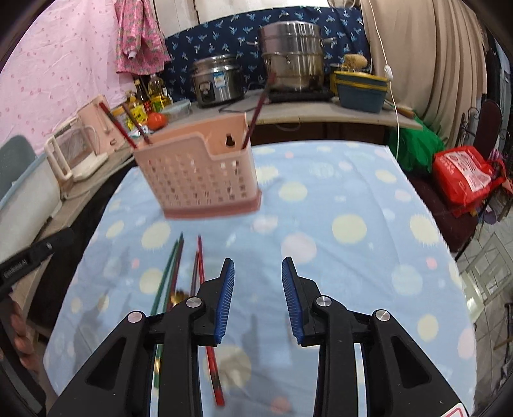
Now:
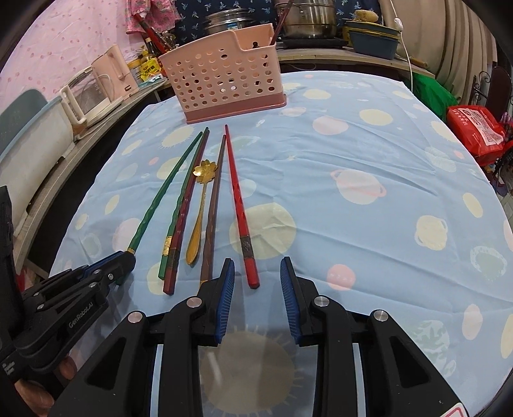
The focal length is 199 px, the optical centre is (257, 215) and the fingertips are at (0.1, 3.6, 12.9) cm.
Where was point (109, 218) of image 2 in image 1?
[102, 318]
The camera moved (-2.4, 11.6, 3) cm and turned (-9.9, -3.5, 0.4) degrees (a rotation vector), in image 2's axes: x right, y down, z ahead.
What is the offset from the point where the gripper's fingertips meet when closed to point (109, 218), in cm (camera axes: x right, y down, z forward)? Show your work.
Match in image 1: (102, 318)
Lens distortion: too large to triangulate
Estimated depth ≈ 21.4 cm
Right of the camera ≈ -20.1 cm
Down from the camera ≈ 0.4 cm
From the fingertips = (right, down, depth) − fingertips = (-20.1, 0.4, 21.4) − (0.1, 3.6, 12.9) = (-20.2, -3.2, 8.5) cm
Is that point where the fingertips would close? no
